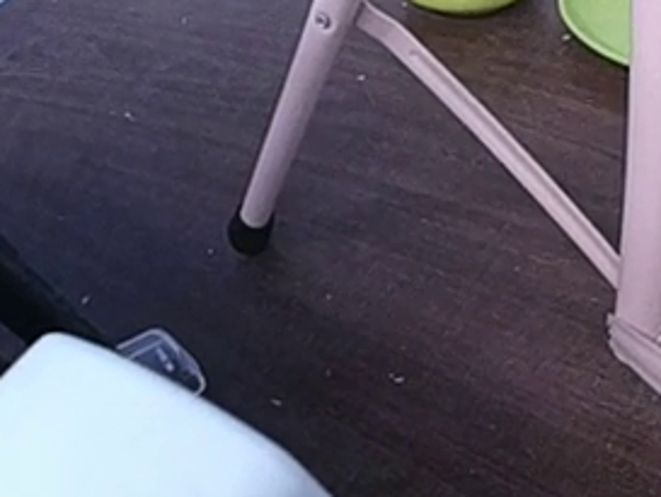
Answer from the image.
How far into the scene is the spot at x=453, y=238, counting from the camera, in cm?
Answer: About 36.3cm.
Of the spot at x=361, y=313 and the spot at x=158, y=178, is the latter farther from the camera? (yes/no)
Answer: Yes
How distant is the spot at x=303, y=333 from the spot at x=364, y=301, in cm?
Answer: Roughly 2.9cm in a straight line.
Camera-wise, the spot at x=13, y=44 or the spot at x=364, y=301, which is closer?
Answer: Pretty sure it's the spot at x=364, y=301.
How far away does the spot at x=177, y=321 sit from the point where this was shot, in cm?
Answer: 36.0cm, roughly.
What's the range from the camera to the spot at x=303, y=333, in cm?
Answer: The depth is 34.2cm.
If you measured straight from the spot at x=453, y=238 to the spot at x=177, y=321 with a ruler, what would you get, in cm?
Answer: It's about 12.8cm.
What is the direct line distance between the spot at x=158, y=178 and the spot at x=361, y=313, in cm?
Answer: The distance is about 15.7cm.
